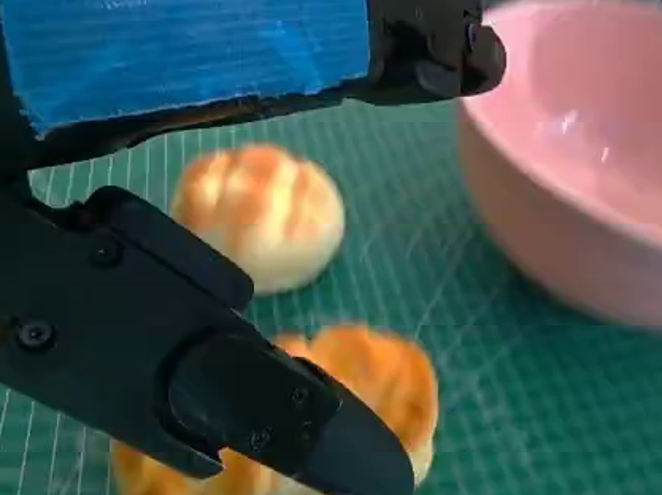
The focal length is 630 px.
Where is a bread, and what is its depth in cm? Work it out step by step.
Location: (259, 203)
Edges: (206, 156), (326, 264)
Span in pixels = sqrt((326 - 206)^2 + (264 - 156)^2) = 161 px
Physical span: about 7.4 cm
Depth = focal length * physical span / span in pixels = 630 * 7.4 / 161 = 29.0 cm
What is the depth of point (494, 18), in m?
0.31
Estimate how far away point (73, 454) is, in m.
0.22
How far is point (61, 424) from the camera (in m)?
0.23
